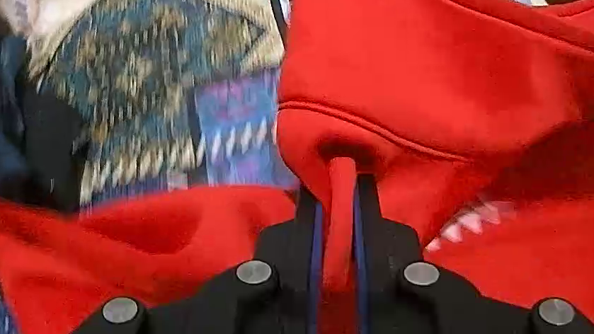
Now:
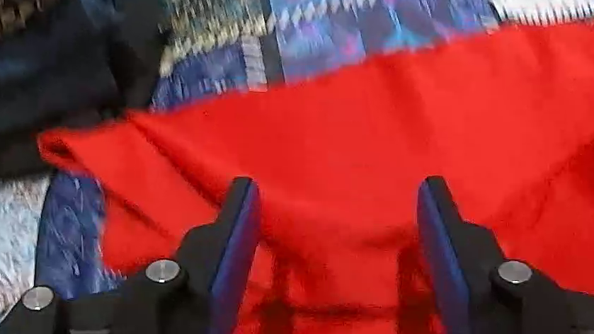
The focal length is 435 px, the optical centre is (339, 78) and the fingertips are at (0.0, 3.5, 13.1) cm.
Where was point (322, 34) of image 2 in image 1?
[260, 169]
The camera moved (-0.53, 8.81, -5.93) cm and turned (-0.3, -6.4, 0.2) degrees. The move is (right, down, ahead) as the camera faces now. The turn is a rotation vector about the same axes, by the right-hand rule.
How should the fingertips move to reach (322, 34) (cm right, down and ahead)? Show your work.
Same point in image 1: (260, 169)
Lens distortion: small
Without the rotation = (260, 169) rotated by (0.3, 6.4, -0.2) degrees = (310, 166)
Parallax in y = 166 − 34 = 132 px
Pixels from centre = 166 − 78 = 88 px
Depth = (focal length × move down − pixels from centre × move ahead) ÷ parallax = (435 × 8.81 − 88 × (-5.93)) ÷ 132 = (3832.35 − (-521.84)) ÷ 132 = 4354.19 ÷ 132 = 33.0 cm
Right of the camera = (x − centre x) × depth ÷ focal length = (322 − 339) × 33.0 ÷ 435 = -1.3 cm
Down from the camera = (y − centre y) × depth ÷ focal length = (34 − 78) × 33.0 ÷ 435 = -3.3 cm
From the fingertips = (right, down, depth) − fingertips = (-1.3, -3.3, 33.0) − (0.0, 3.5, 13.1) = (-1.3, -6.8, 19.9) cm
Would the fingertips close on that exact spot? no
